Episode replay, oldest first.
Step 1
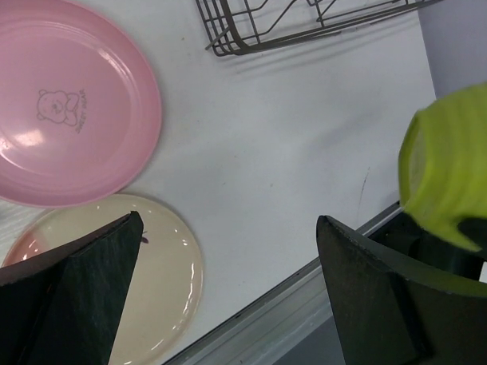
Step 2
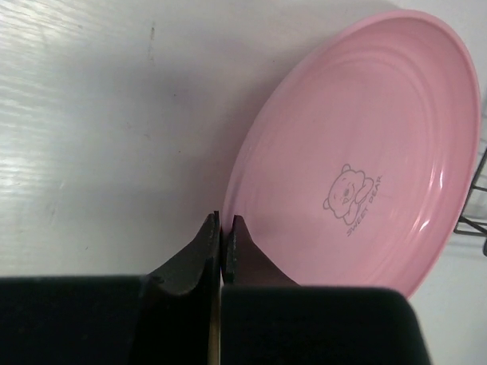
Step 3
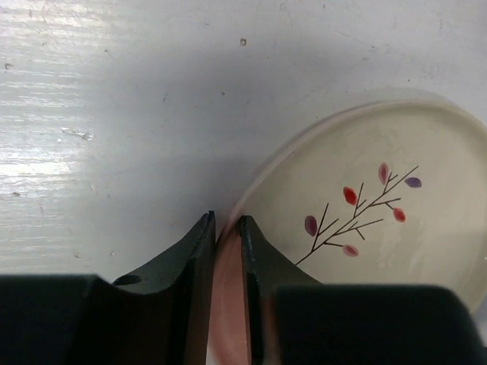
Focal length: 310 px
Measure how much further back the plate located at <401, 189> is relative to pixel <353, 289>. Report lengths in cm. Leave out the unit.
13.8
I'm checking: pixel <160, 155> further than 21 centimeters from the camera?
No.
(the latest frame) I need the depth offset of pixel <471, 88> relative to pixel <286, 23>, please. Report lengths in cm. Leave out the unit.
4.3
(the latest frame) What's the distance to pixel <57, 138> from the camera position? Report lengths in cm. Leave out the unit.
11.8
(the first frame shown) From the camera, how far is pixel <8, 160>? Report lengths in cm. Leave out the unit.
29.7
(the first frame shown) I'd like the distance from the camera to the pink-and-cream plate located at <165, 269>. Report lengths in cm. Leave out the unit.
37.0
